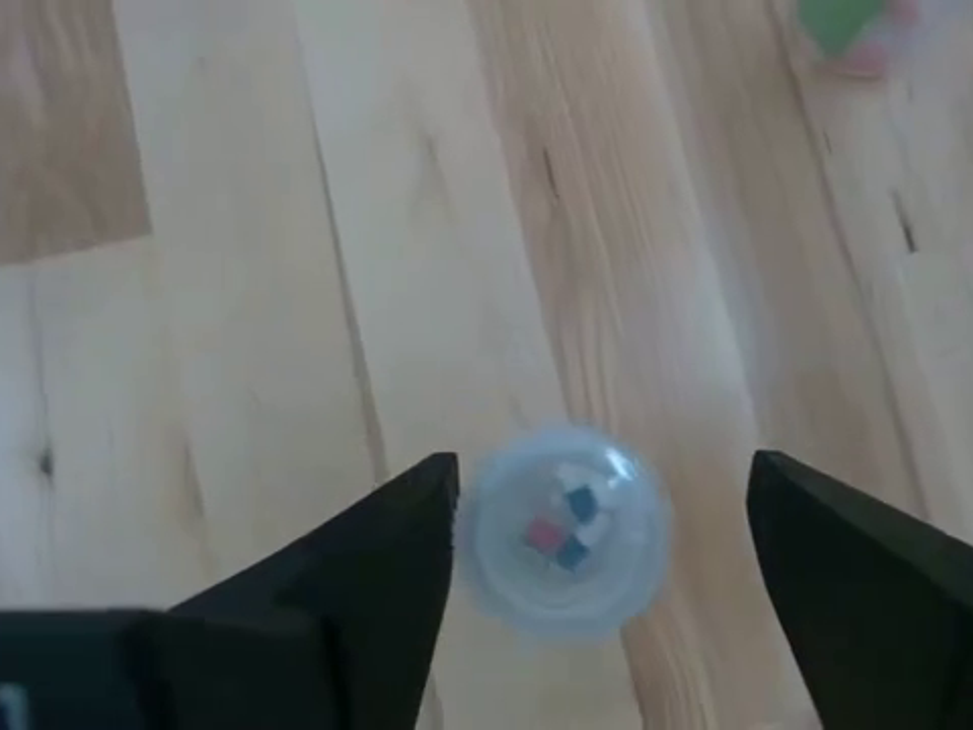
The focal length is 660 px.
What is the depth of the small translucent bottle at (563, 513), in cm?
15.2
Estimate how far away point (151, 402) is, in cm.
15.6
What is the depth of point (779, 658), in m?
0.153
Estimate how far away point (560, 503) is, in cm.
14.5
